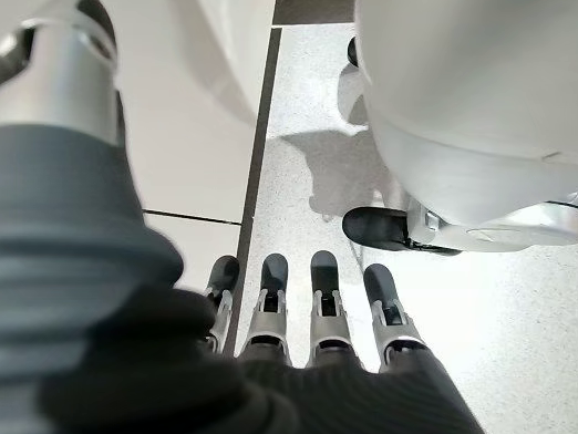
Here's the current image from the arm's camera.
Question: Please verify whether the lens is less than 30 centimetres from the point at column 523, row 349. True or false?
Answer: False

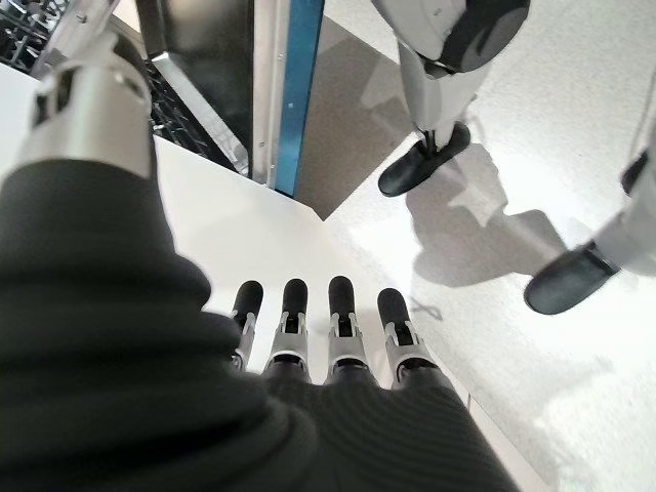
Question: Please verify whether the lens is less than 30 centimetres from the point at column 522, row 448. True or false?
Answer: False

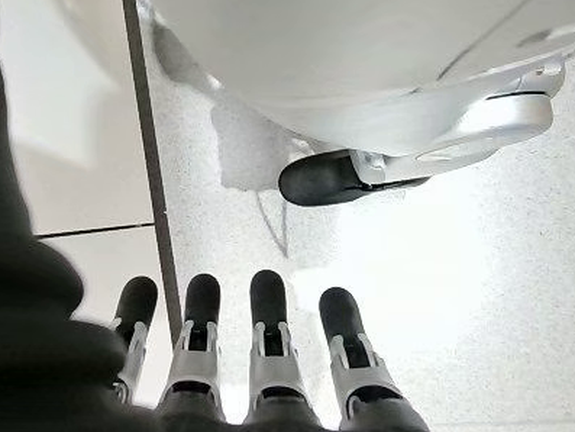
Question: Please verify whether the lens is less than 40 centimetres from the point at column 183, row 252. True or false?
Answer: False

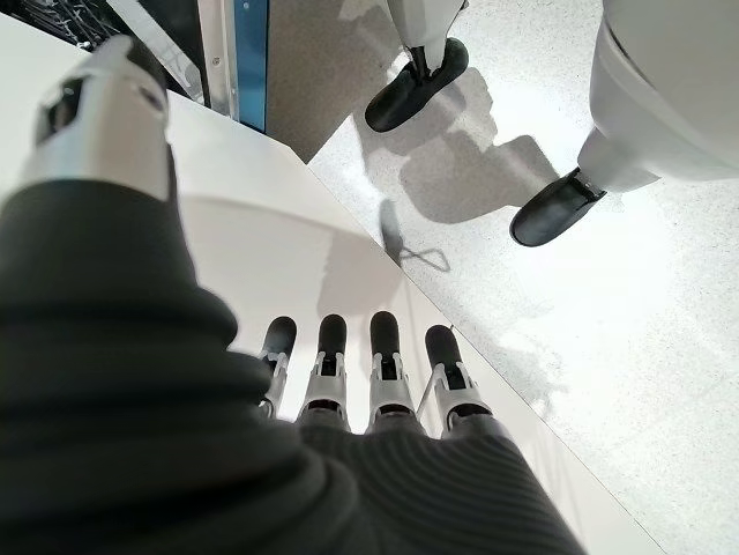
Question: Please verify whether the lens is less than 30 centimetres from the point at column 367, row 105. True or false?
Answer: False

